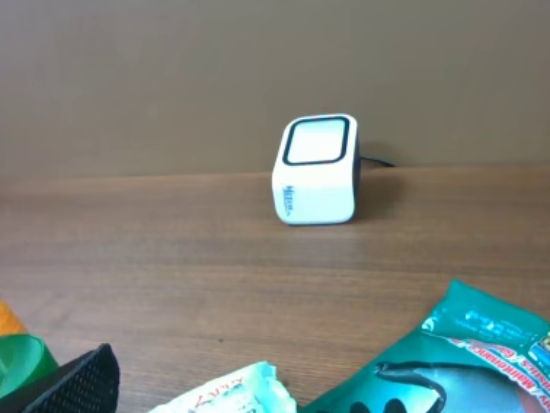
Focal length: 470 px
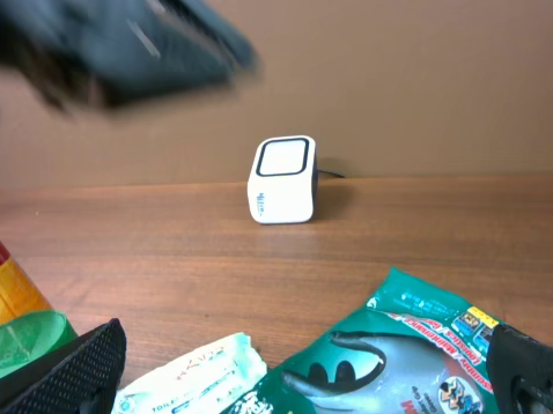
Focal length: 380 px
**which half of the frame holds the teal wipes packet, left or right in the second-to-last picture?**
right

